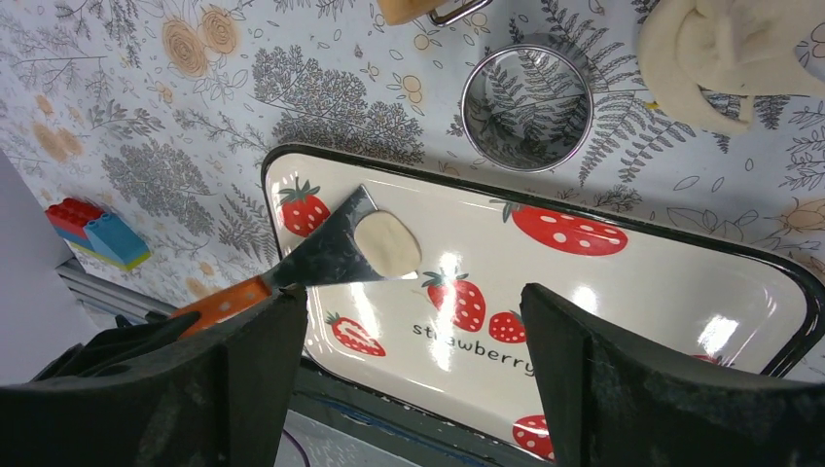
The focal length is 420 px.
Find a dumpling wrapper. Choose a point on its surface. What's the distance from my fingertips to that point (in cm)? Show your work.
Where the fingertips would meet: pixel (414, 290), depth ≈ 14.9 cm
Dumpling wrapper: pixel (387, 243), depth ≈ 32.3 cm
Ahead = object depth - fingertip depth = 32.3 - 14.9 = 17.4 cm
Right of the fingertips ≈ -2.1 cm
Down from the fingertips ≈ -1.4 cm
Straight-line distance = √(ahead² + right² + down²) = √(17.4² + (-2.1)² + (-1.4)²) = 17.6 cm
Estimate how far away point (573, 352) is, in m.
0.099
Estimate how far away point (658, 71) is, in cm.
18.8
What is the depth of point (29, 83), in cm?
40.3
